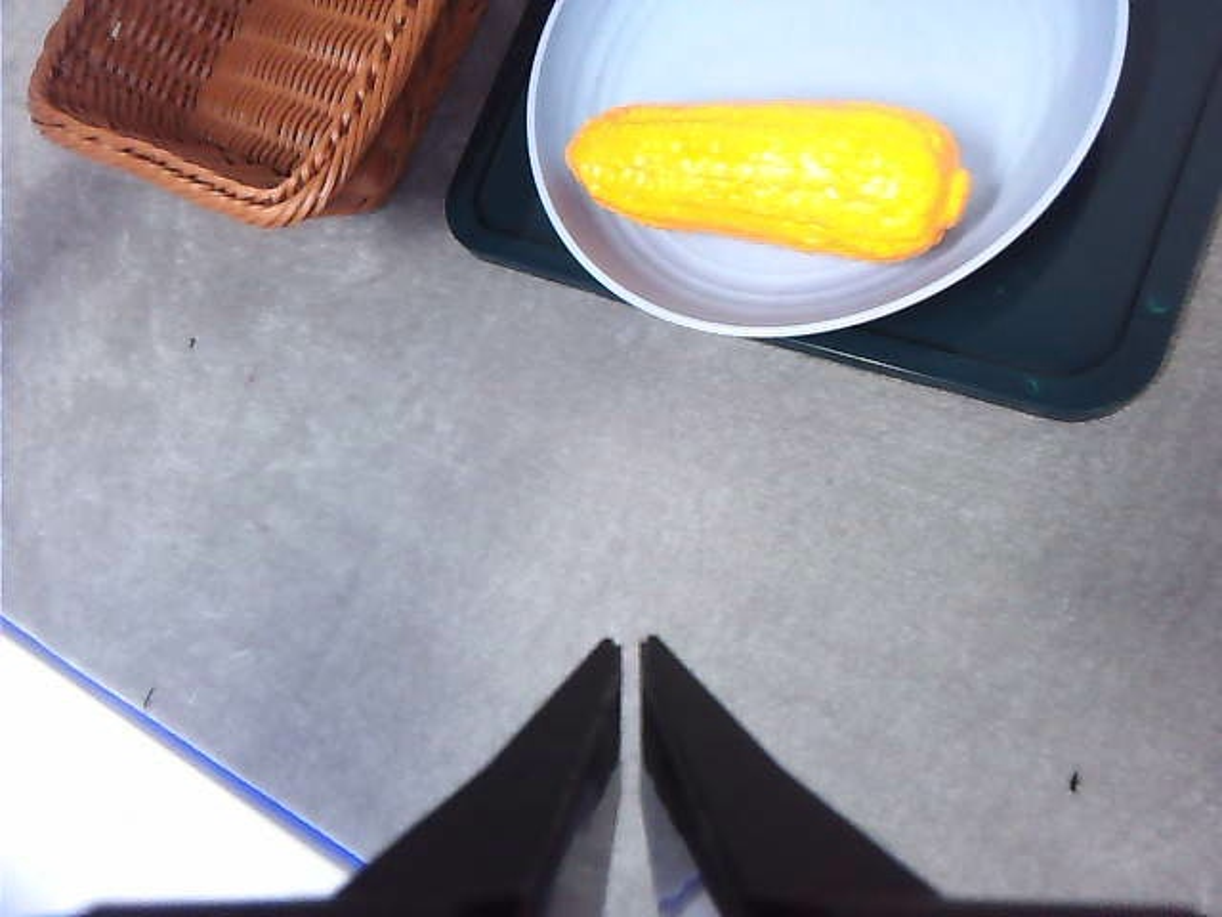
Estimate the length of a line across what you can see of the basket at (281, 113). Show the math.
Real span ≈ 17.8 cm
Edge pixels: (31, 113), (430, 113)
Span in pixels = 430 - 31 = 399 px
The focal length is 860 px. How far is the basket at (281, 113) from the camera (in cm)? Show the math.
Depth = focal length * real span / span in pixels = 860 * 17.8 / 399 = 38.4 cm
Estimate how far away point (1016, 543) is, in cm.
26.5
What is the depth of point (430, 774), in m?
0.314
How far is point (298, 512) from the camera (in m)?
0.360
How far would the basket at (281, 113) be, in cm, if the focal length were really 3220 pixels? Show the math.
Depth = focal length * real span / span in pixels = 3220 * 17.8 / 399 = 143.6 cm
